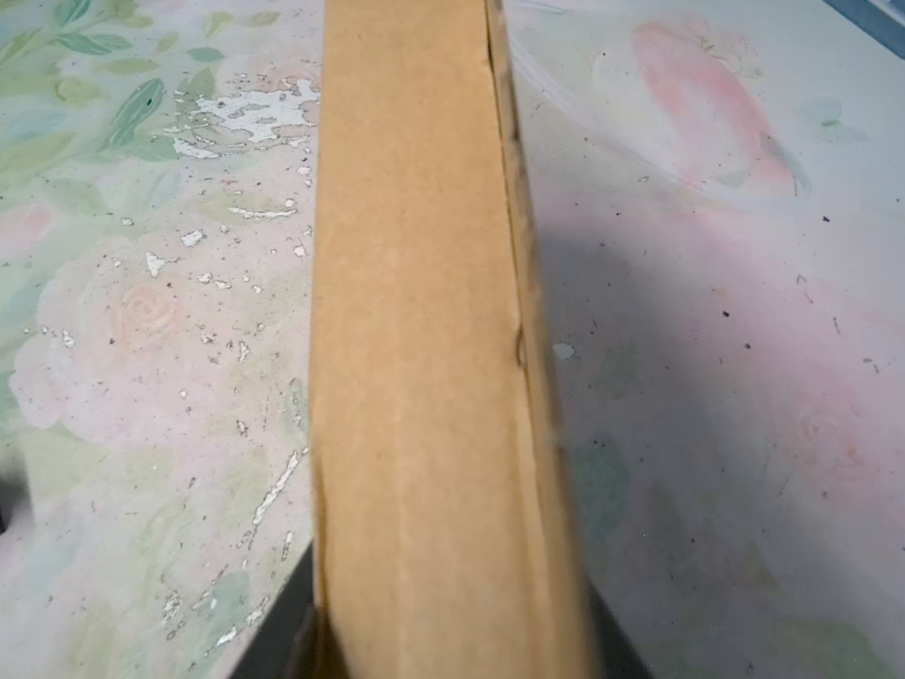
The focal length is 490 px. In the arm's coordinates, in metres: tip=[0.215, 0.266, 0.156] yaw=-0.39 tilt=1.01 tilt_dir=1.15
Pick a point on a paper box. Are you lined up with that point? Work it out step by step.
Paper box: pixel (416, 270)
Spot straight below the gripper: (425, 554)
Error right in the image ≈ -0.004 m
Error up in the image ≈ 0.038 m
Image right, in the arm's axes = (cos(yaw), sin(yaw)) = (cos(-0.39), sin(-0.39)) = (0.925, -0.380)
Image up, in the arm's axes = (-sin(yaw), cos(yaw)) = (0.380, 0.925)
Move = error right · image right + error up · image up = -0.004 · (0.925, -0.380) + 0.038 · (0.380, 0.925) = (0.011, 0.037) m
Goal = tip + move = (0.215, 0.266) + (0.011, 0.037) = (0.226, 0.303) m
Length of the move = √(0.011² + 0.037²) = 0.039 m
Lined up (within 0.02 m)? 0.039 ≥ 0.02, so no
